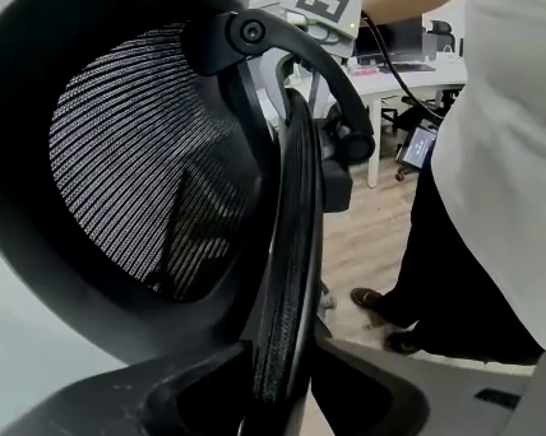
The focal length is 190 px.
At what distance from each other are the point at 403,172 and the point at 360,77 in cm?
91.2

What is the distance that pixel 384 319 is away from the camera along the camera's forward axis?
89.2 cm

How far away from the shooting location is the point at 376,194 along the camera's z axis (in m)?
1.529

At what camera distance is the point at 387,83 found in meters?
1.066

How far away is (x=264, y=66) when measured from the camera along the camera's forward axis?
22.5 centimetres

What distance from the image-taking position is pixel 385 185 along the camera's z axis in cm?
156.9

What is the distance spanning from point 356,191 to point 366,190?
92mm

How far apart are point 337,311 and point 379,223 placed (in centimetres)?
73.9

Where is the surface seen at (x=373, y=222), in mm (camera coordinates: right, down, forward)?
(758, 21, 1359)

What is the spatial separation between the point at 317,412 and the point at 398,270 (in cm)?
97.0

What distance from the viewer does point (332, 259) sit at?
1260 millimetres

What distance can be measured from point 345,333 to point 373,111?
54.66 inches

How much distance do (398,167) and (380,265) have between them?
1.119 m

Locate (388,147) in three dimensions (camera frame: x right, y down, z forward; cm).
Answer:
(127.2, -82.2, 192.2)

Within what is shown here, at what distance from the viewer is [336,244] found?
133.0 centimetres

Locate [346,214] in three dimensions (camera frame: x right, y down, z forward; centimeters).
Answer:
(58.3, -3.3, 147.9)

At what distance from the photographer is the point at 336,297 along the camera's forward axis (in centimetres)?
107.9

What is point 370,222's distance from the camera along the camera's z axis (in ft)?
4.479
